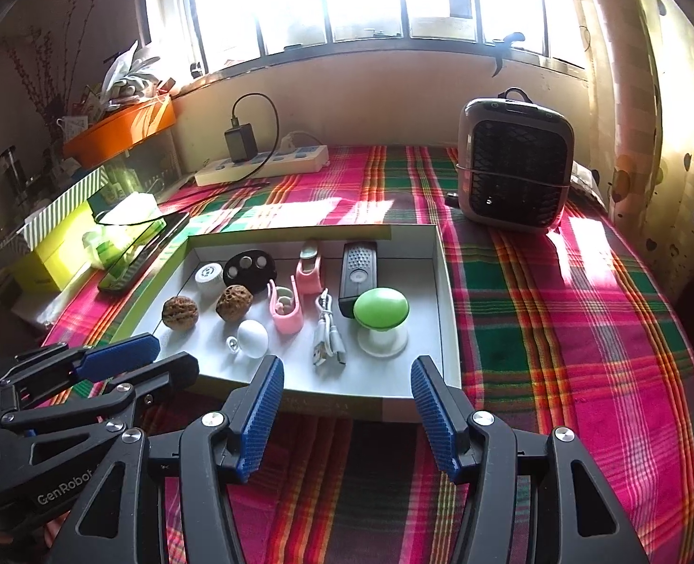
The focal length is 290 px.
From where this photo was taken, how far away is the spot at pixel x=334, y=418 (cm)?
15.5 cm.
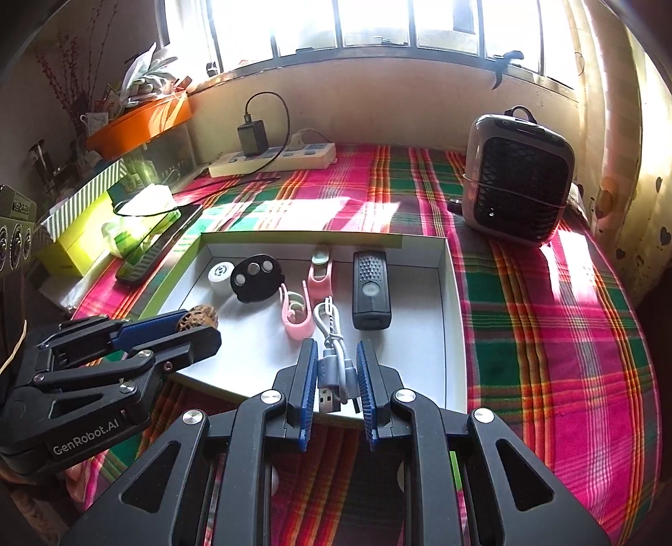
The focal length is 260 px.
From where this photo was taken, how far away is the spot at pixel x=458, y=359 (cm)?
13.7 cm.
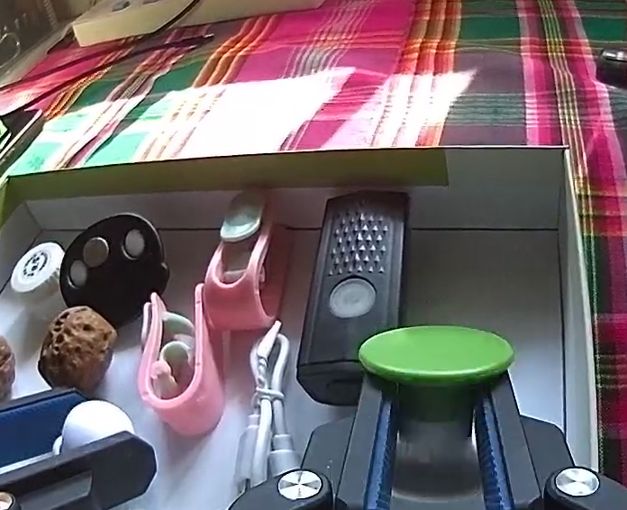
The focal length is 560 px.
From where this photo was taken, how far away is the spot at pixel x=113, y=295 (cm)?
18.8 cm.
